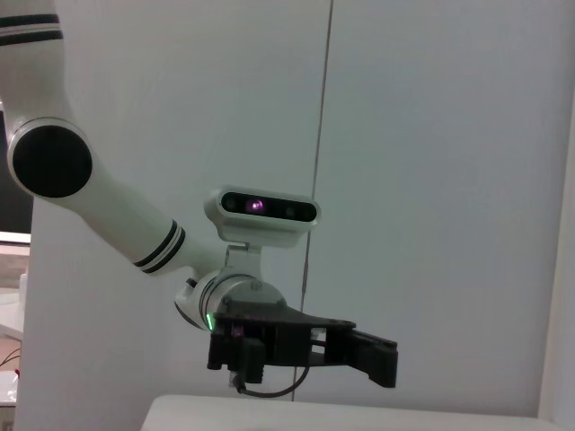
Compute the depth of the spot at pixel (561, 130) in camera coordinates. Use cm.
78

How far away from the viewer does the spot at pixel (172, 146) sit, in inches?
27

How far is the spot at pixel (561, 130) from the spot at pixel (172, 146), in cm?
54

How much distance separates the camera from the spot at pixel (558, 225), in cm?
78

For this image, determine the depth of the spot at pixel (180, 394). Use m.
0.71

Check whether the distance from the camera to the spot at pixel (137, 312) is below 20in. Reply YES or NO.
NO

